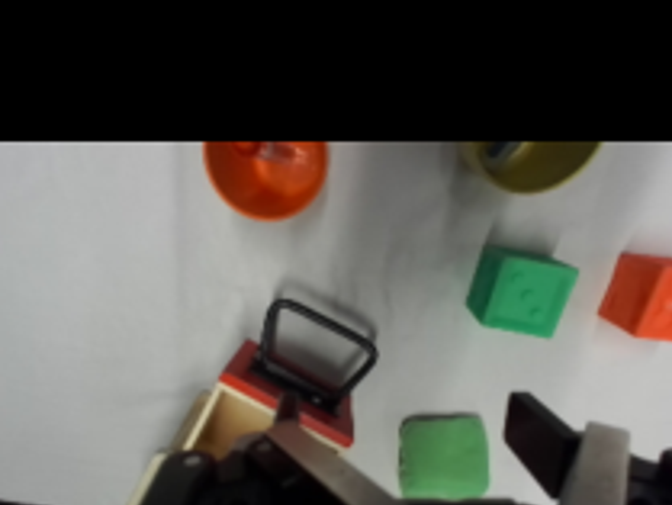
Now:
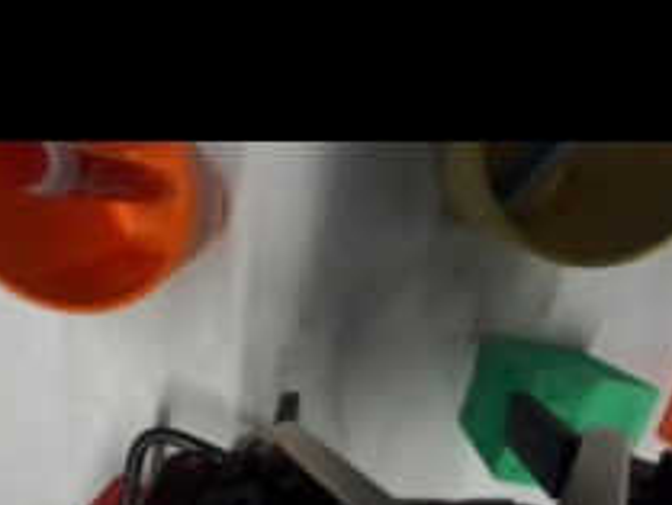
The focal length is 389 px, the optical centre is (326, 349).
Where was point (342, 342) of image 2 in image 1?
[392, 251]
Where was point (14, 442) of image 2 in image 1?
[184, 317]
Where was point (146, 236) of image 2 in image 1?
[273, 183]
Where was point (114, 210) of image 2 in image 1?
[256, 166]
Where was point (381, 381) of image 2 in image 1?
[415, 276]
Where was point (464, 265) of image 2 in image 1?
[472, 199]
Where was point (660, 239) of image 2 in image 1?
[565, 178]
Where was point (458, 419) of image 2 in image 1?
[465, 302]
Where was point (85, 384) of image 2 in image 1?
[230, 279]
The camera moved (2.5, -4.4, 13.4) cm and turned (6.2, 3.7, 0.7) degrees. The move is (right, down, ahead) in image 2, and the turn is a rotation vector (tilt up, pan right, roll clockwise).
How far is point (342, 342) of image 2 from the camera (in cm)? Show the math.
In image 1: (392, 251)
Lens distortion: small
With the camera's turn undone = (392, 251) rotated by (-6.2, -3.7, -0.7) degrees = (364, 295)
Parallax in y = 295 − 342 = -47 px
Pixels from centre = 295 − 349 = -54 px
Depth = (focal length × move down − pixels from centre × move ahead) ÷ parallax = (389 × (-4.4) − (-54) × 13.4) ÷ (-47) = (-1711.6 − (-723.6)) ÷ (-47) = -988 ÷ (-47) = 21.0 cm
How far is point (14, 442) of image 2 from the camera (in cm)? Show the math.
In image 1: (184, 317)
Lens distortion: small
With the camera's turn undone = (184, 317) rotated by (-6.2, -3.7, -0.7) degrees = (155, 361)
Parallax in x = 155 − 14 = 141 px
Pixels from centre = 155 − 326 = -171 px
Depth = (focal length × move right − pixels from centre × move ahead) ÷ parallax = (389 × 2.5 − (-171) × 13.4) ÷ 141 = (972.5 − (-2291.4)) ÷ 141 = 3263.9 ÷ 141 = 23.1 cm
